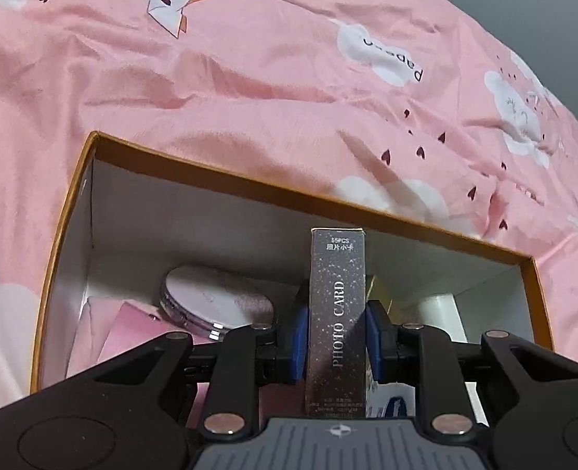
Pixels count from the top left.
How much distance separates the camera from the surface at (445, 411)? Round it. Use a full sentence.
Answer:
The camera's distance to the surface at (445, 411) comes out to 0.06 meters.
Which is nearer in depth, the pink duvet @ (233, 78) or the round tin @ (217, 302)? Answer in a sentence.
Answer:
Of the pink duvet @ (233, 78) and the round tin @ (217, 302), the one in front from the camera's view is the round tin.
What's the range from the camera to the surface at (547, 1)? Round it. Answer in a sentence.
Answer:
In camera coordinates, the surface at (547, 1) has a depth of 1.36 meters.
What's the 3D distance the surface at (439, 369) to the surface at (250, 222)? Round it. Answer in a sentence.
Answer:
In the real scene, the surface at (439, 369) and the surface at (250, 222) are separated by 0.13 meters, point to point.
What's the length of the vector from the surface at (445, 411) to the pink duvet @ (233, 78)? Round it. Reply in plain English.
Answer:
Straight-line distance, the surface at (445, 411) to the pink duvet @ (233, 78): 0.31 meters.
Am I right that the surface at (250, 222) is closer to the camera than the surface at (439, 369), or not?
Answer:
No
